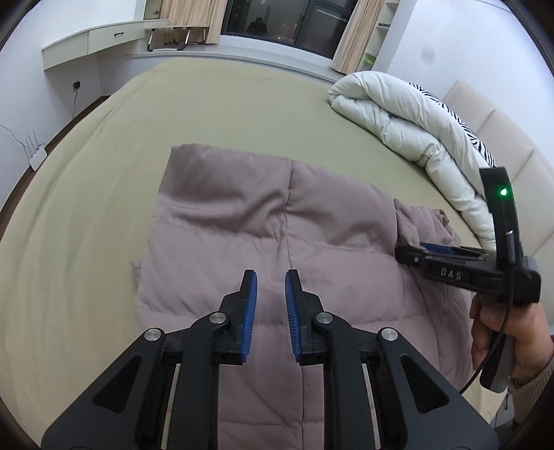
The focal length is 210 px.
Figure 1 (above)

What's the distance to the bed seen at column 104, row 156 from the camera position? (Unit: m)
0.316 m
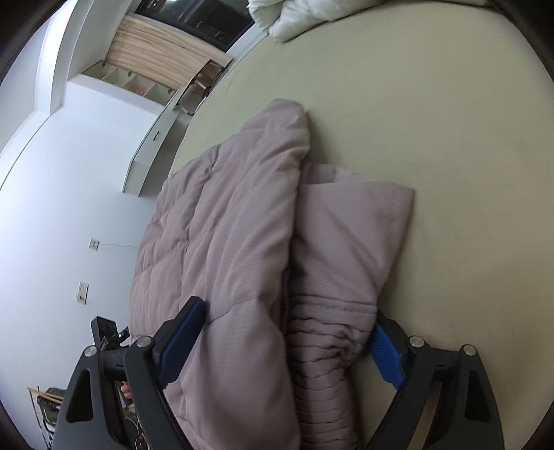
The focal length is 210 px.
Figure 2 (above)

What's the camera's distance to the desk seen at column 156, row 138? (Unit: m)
1.585 m
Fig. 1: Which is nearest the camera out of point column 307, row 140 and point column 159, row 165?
point column 159, row 165
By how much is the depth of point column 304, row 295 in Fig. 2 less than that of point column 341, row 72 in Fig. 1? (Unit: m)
2.079 m
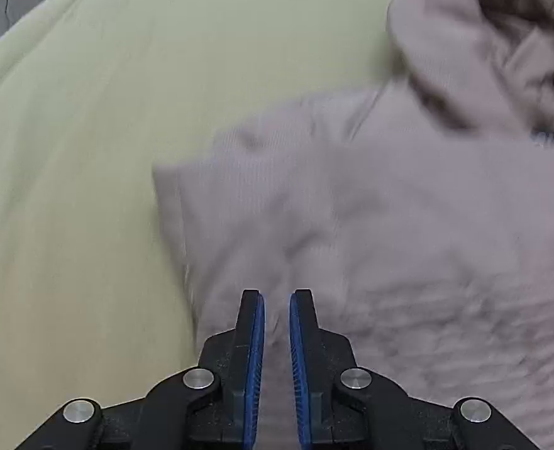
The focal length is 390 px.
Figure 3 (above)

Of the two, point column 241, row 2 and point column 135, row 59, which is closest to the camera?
point column 135, row 59
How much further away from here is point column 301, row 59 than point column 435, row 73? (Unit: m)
0.101 m
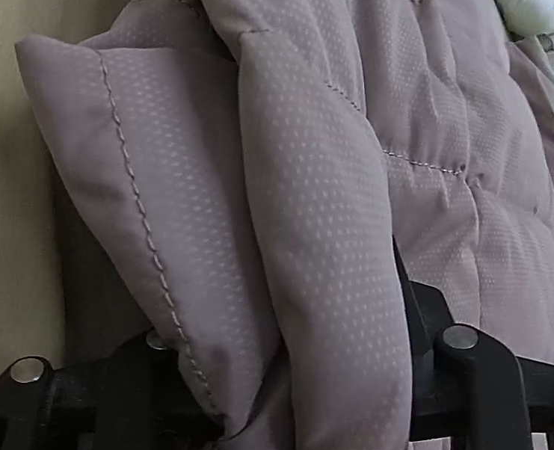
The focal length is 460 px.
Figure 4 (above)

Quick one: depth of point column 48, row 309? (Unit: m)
0.104 m
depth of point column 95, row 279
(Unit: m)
0.112 m
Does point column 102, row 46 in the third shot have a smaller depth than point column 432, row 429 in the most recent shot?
nope
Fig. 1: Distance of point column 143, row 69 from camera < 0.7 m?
nope
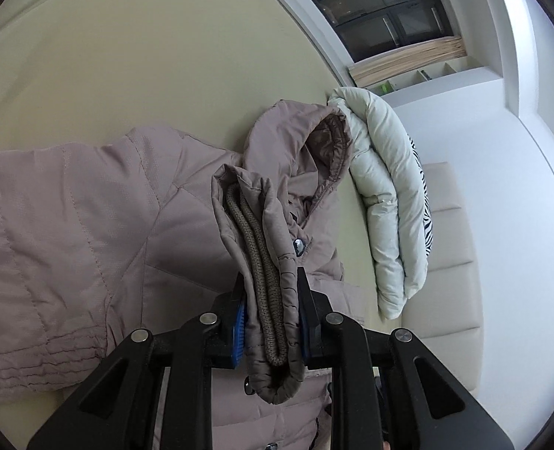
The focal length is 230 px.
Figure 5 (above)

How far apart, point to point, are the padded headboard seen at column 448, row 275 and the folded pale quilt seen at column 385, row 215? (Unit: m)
1.071 m
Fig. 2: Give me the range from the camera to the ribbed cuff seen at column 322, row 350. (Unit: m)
0.086 m
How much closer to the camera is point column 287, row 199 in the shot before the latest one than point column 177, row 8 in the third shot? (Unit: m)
0.370 m
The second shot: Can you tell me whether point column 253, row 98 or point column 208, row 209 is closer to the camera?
point column 208, row 209
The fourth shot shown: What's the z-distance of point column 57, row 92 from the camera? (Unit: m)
0.070 m
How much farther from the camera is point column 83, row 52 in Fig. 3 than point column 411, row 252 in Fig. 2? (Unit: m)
0.281 m
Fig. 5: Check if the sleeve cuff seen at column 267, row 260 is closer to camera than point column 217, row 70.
yep
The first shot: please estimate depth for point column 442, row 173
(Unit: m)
0.573 m
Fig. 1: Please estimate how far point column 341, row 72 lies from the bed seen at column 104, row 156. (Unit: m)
2.932 m
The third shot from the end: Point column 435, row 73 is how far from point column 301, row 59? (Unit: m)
0.143 m
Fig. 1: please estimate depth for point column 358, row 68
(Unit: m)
2.102 m
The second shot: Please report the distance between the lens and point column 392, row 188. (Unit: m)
0.101 m
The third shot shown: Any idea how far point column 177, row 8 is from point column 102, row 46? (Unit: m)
0.121 m
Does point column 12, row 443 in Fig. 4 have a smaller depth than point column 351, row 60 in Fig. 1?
yep
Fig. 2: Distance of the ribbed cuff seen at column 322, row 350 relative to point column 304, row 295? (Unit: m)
0.028 m
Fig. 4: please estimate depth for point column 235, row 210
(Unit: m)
0.081 m
